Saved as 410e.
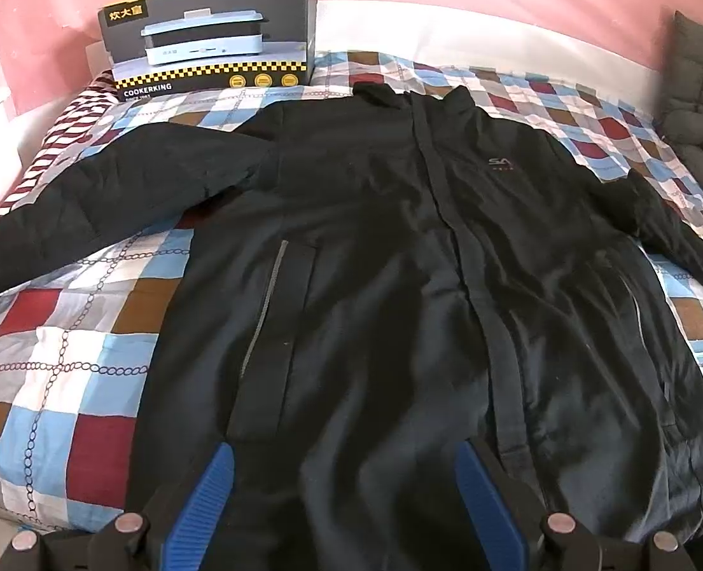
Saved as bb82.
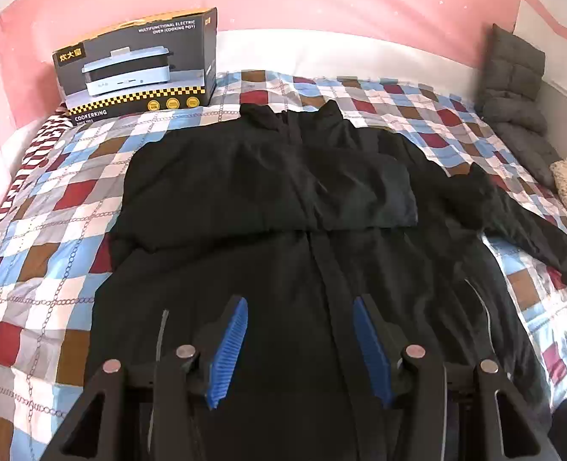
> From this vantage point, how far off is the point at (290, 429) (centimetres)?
15.7cm.
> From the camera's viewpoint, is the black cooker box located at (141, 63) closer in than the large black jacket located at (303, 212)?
No.
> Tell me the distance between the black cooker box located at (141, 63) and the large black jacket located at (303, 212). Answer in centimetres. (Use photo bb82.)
53.8cm.
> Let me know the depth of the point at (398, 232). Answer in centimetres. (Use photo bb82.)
32.2cm.
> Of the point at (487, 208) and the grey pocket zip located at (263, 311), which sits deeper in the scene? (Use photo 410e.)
The point at (487, 208).
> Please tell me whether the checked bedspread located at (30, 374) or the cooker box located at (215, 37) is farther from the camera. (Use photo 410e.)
The cooker box.
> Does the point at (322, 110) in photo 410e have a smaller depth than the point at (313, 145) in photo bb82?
No.
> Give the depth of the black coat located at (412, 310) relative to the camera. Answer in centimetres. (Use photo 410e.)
28.8cm.
